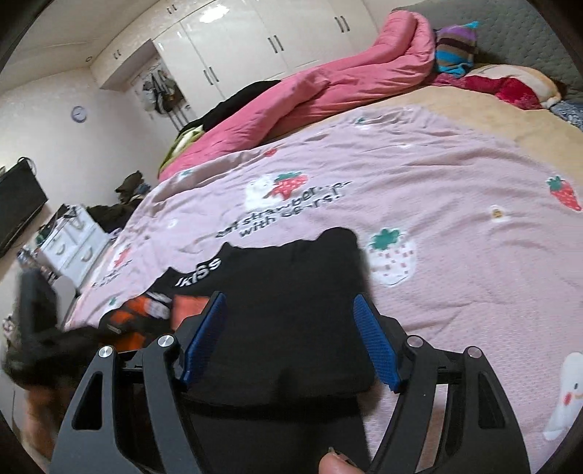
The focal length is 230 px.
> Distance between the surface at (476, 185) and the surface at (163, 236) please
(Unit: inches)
Close to 25.3 in.
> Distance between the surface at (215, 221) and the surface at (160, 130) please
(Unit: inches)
Close to 130.9 in.
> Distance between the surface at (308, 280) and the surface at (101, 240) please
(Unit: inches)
Close to 73.6 in.
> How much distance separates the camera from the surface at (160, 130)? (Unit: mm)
2724 mm.
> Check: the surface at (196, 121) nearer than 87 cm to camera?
no
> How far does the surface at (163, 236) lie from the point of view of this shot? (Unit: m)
Depth: 0.507 m.
